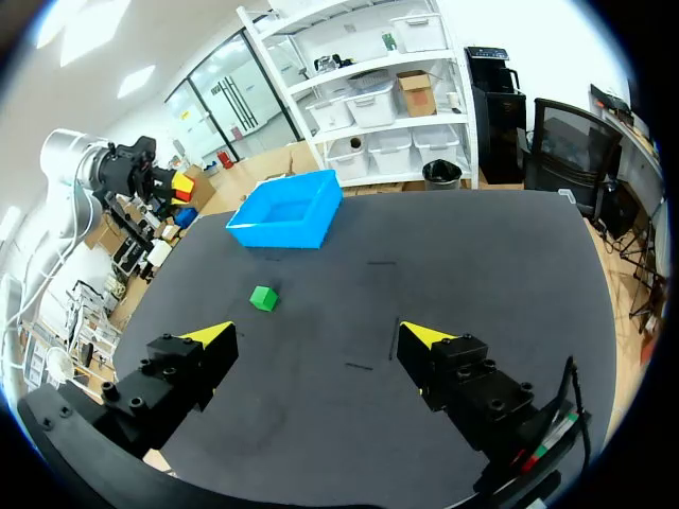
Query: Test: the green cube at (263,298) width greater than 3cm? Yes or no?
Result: yes
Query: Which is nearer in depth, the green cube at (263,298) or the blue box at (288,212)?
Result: green cube
